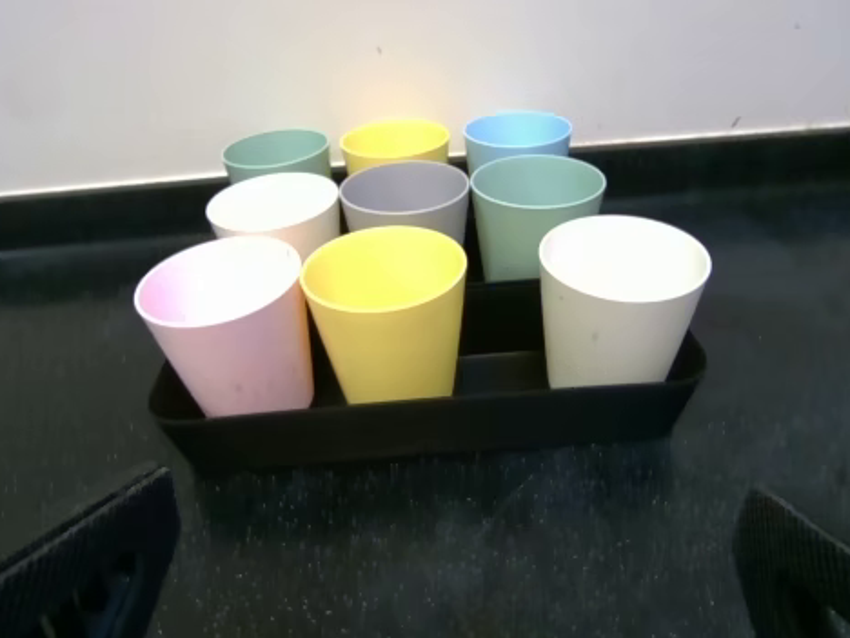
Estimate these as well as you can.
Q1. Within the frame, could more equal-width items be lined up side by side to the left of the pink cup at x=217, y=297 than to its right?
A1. No

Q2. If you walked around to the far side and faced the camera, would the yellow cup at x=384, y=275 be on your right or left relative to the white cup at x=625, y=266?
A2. Right

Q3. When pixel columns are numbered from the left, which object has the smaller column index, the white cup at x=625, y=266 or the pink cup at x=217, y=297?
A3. The pink cup

